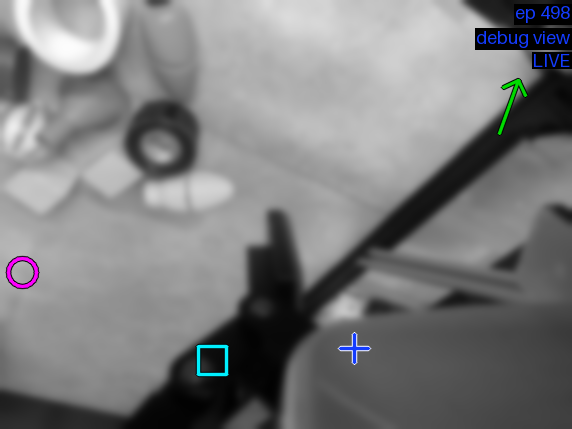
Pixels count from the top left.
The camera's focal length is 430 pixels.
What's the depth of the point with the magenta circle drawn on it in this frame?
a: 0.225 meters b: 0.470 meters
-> b: 0.470 meters
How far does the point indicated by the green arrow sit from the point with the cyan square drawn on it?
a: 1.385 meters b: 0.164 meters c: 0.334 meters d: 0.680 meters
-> c: 0.334 meters
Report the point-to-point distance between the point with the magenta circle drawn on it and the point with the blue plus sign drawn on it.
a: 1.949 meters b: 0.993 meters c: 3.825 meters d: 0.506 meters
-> d: 0.506 meters
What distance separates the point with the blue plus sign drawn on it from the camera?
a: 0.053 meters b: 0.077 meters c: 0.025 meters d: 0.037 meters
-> b: 0.077 meters
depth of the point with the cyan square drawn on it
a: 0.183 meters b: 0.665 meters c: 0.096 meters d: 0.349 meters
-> c: 0.096 meters
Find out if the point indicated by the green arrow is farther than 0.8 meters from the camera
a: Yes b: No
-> b: No
